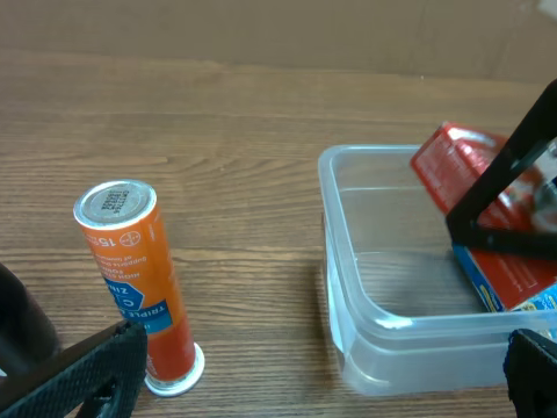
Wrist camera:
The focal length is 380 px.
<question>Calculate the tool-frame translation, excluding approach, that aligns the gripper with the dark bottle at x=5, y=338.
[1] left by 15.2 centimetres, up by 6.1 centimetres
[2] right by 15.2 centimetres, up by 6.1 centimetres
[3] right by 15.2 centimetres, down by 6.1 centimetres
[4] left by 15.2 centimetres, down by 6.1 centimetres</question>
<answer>4</answer>
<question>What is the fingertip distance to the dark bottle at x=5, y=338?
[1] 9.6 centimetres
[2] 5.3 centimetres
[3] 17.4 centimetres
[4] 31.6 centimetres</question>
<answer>3</answer>
